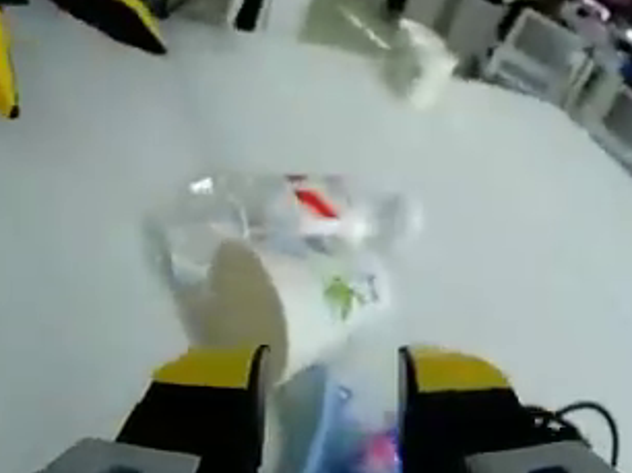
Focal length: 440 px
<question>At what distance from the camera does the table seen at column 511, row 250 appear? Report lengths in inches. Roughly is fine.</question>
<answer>16 inches</answer>
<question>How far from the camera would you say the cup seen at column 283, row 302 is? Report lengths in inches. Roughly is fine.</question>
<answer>7 inches</answer>
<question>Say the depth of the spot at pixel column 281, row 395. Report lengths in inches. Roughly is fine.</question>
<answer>9 inches</answer>
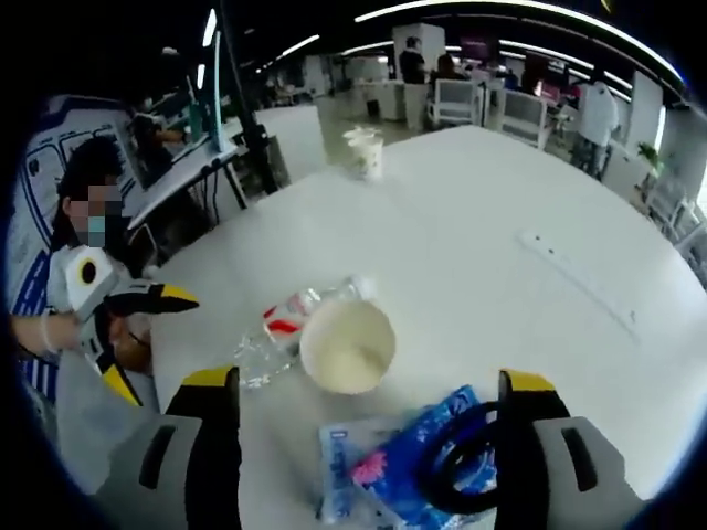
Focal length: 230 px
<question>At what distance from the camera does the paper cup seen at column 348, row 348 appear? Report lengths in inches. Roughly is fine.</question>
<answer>9 inches</answer>
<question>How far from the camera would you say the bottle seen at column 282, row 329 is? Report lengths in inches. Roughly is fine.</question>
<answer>8 inches</answer>
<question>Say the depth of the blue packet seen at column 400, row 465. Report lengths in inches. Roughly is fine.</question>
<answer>5 inches</answer>
